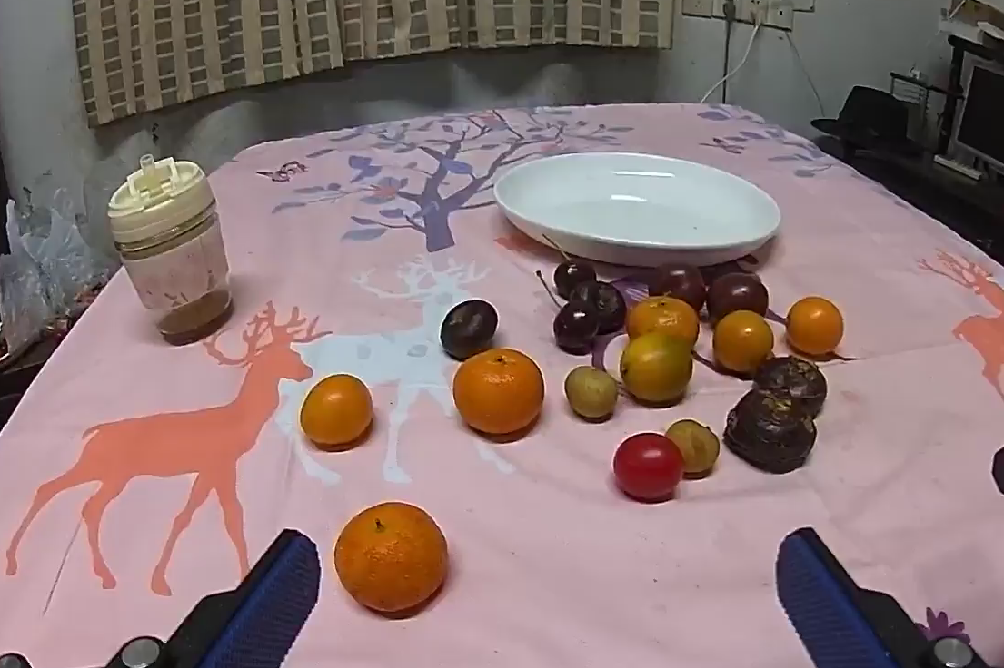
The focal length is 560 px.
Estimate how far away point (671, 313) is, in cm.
31.9
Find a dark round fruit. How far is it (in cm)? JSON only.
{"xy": [472, 321], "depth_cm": 32.6}
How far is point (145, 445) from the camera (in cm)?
26.6
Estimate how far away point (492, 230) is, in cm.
47.6
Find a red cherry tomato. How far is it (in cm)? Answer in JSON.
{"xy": [648, 465], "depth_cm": 23.8}
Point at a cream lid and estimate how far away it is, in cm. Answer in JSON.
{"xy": [164, 194], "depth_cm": 29.3}
